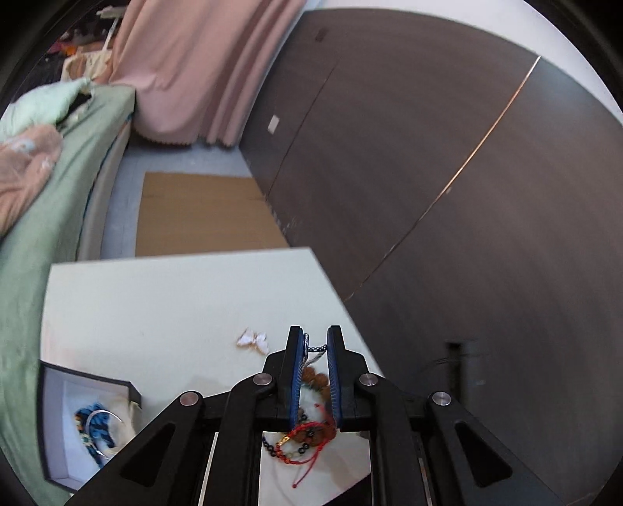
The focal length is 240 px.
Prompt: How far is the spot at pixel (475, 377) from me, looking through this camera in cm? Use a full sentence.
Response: Relative to the camera, the spot at pixel (475, 377) sits at a depth of 14.5cm.

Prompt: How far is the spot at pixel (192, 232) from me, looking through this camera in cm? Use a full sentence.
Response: Relative to the camera, the spot at pixel (192, 232) sits at a depth of 89.5cm.

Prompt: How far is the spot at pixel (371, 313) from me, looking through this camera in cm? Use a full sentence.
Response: Relative to the camera, the spot at pixel (371, 313) sits at a depth of 75.9cm.

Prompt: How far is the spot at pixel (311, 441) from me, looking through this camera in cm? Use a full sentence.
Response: Relative to the camera, the spot at pixel (311, 441) sits at a depth of 20.8cm.

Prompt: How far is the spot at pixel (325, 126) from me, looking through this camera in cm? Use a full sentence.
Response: Relative to the camera, the spot at pixel (325, 126) sits at a depth of 84.6cm.

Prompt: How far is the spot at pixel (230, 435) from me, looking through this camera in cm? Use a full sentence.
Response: Relative to the camera, the spot at pixel (230, 435) sits at a depth of 4.9cm.

